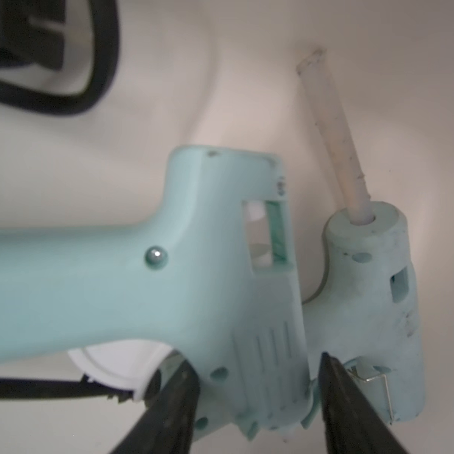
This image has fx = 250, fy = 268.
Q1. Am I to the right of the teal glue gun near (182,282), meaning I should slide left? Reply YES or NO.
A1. YES

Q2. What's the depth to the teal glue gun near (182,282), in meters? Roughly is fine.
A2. 0.08 meters

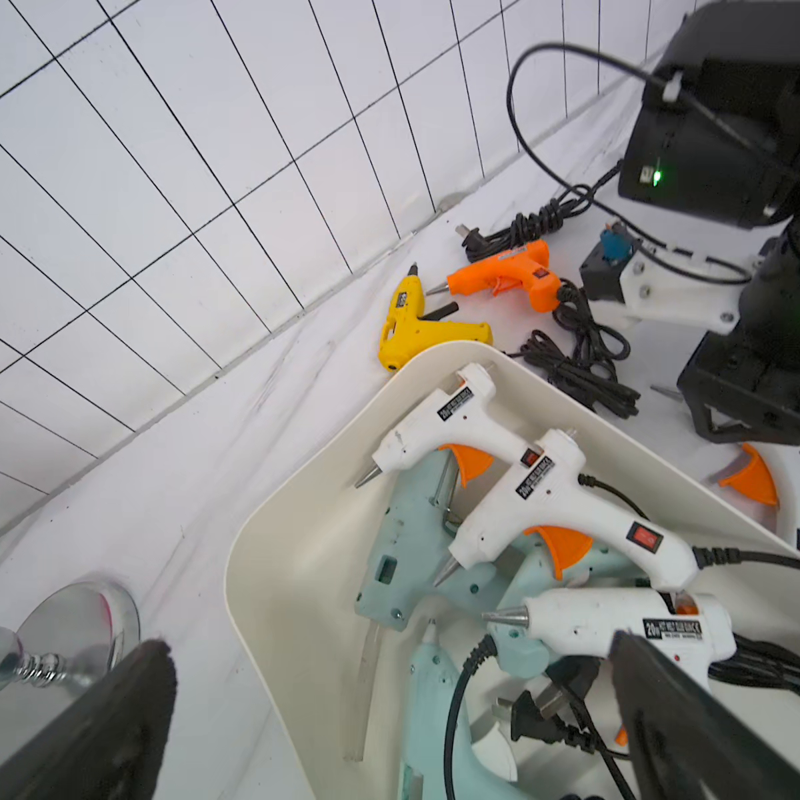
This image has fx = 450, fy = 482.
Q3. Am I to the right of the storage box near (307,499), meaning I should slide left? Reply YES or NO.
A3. YES

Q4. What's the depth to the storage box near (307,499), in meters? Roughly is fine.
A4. 0.34 meters

